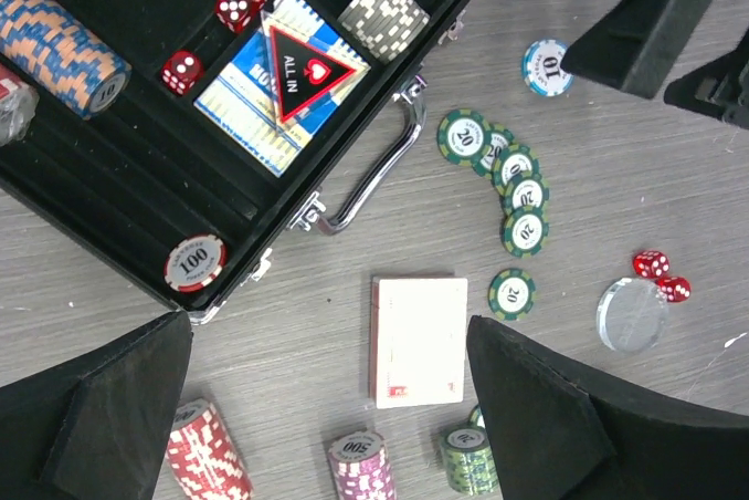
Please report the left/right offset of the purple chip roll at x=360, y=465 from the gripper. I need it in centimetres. My estimate is 1.9 centimetres to the right.
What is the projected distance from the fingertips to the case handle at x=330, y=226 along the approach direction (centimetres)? The case handle at x=330, y=226: 14.1 centimetres.
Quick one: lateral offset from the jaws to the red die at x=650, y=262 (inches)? 10.1 inches to the right, roughly.
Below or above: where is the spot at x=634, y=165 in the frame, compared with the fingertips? The spot at x=634, y=165 appears above the fingertips in the frame.
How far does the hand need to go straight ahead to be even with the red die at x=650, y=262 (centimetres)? Looks like 16.3 centimetres.
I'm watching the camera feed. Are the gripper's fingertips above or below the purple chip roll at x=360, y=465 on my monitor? In the 2D image, the gripper's fingertips are above the purple chip roll at x=360, y=465.
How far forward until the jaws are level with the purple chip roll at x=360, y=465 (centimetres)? Roughly 1.9 centimetres.
